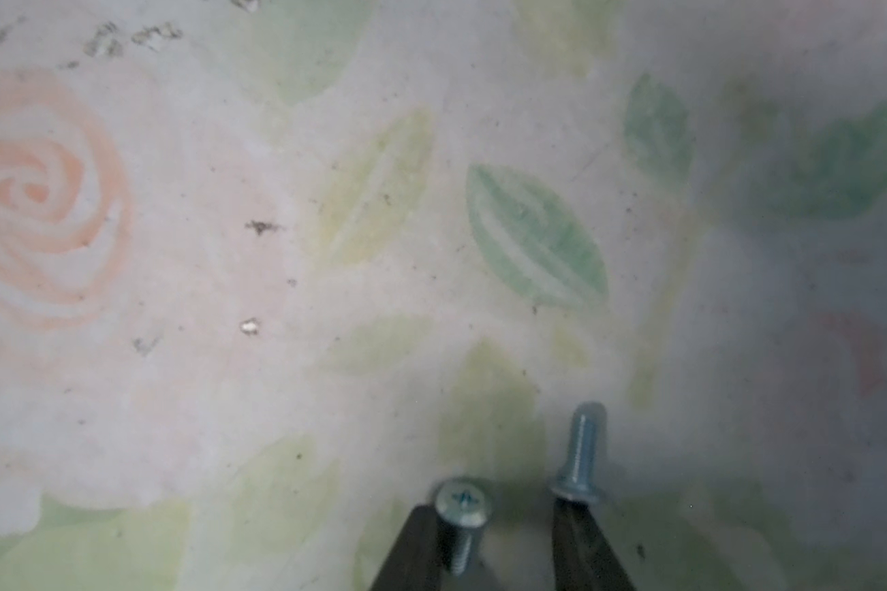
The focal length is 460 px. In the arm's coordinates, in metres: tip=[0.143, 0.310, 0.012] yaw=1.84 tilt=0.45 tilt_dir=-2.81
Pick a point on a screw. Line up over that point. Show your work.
Screw: pixel (463, 504)
Where the gripper would land: (486, 510)
Offset right in the picture ~ -0.004 m
Offset up in the picture ~ 0.001 m
Picture right, in the arm's axes = (cos(yaw), sin(yaw)) = (cos(1.84), sin(1.84)) = (-0.266, 0.964)
Picture up, in the arm's axes = (-sin(yaw), cos(yaw)) = (-0.964, -0.266)
Move = offset right * picture right + offset up * picture up = -0.004 * (-0.266, 0.964) + 0.001 * (-0.964, -0.266) = (0.000, -0.004) m
Target = tip + move = (0.143, 0.310) + (0.000, -0.004) = (0.143, 0.306) m
Length of the move = sqrt(0.000**2 + (-0.004)**2) = 0.004 m
Lined up already (within 0.02 m)? 0.004 < 0.02, so yes
